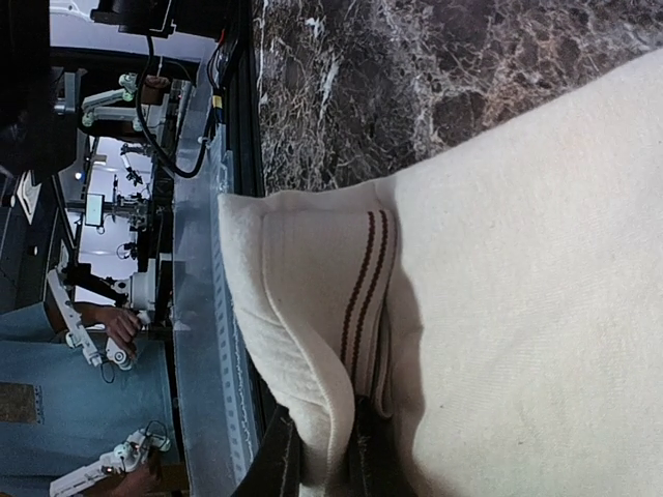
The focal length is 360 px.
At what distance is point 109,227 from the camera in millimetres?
3202

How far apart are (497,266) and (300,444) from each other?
0.057 metres

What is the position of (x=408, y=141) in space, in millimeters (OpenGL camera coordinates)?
(26, 31, -99)

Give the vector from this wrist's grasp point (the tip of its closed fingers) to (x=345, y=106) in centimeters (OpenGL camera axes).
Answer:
(0.9, 10.8, -3.8)

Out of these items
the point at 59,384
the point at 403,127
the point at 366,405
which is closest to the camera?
the point at 366,405

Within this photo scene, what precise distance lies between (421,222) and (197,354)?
1.173 ft

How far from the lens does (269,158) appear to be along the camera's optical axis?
0.202 metres

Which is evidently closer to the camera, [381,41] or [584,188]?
[584,188]

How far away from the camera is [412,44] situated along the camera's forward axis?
0.097 m

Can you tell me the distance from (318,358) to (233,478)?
0.245 m

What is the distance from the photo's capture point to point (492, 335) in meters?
0.065

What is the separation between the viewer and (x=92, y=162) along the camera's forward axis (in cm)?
320.9

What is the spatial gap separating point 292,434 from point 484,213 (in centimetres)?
6.3

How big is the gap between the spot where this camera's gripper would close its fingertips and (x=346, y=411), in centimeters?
3.0

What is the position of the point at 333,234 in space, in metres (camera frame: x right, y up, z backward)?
(0.003, 0.003, -0.086)

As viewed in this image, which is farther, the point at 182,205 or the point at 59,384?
the point at 59,384

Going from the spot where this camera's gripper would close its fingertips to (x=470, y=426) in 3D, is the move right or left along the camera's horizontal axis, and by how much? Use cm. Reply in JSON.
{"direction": "right", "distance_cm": 3.1}

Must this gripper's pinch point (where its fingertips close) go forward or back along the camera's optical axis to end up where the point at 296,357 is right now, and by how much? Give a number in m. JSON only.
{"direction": "back", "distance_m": 0.018}

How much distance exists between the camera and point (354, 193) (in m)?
0.101

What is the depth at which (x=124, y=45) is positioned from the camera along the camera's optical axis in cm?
52.8

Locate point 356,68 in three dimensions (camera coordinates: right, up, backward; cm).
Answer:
(1.4, 6.9, -12.5)

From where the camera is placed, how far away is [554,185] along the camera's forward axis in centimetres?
5.6

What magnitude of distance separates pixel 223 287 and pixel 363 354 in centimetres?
20.4

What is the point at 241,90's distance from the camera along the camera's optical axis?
278 mm

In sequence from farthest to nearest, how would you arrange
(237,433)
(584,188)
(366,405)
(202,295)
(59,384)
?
(59,384)
(202,295)
(237,433)
(366,405)
(584,188)

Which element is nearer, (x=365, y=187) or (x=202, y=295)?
(x=365, y=187)

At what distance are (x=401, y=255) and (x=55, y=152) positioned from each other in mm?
1056
